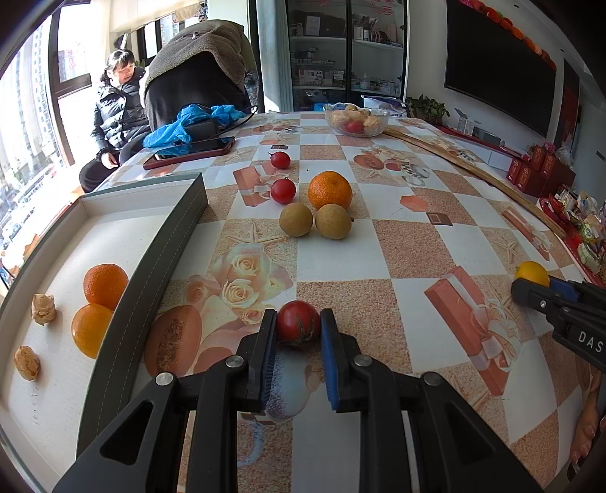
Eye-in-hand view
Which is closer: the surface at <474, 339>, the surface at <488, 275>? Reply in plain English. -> The surface at <474, 339> is the nearer one.
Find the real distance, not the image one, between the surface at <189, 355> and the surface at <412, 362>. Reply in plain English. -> About 12.3 centimetres, straight-line.
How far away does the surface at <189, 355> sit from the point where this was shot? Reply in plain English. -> Approximately 11.2 centimetres.
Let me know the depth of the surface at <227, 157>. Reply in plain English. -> Looks like 30.5 centimetres.
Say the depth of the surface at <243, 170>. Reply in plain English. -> It's 26.7 centimetres away.
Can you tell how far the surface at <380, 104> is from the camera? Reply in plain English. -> Depth: 130.9 centimetres.
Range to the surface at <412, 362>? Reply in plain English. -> Depth: 10.6 centimetres.
